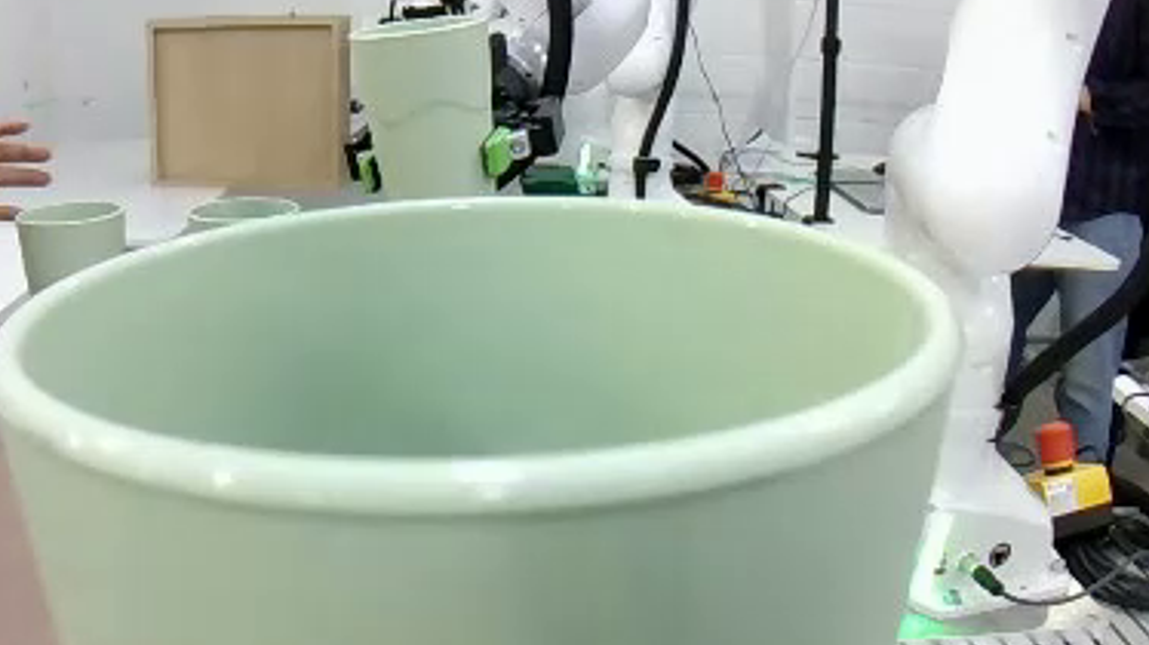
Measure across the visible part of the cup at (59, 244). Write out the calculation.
Physical size ≈ 8.0 cm
Edges: (24, 250), (124, 234)
Size in the image = √((124 − 24)² + (250 − 234)²) = 101 px
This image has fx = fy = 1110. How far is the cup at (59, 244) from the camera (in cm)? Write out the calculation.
Depth = focal length × physical size ÷ size in the image = 1110 × 8.0 ÷ 101 = 87.9 cm
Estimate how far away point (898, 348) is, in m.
0.087
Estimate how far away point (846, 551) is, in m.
0.070
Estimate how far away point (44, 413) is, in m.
0.073
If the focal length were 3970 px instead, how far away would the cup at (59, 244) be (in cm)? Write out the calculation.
Depth = focal length × physical size ÷ size in the image = 3970 × 8.0 ÷ 101 = 314.5 cm
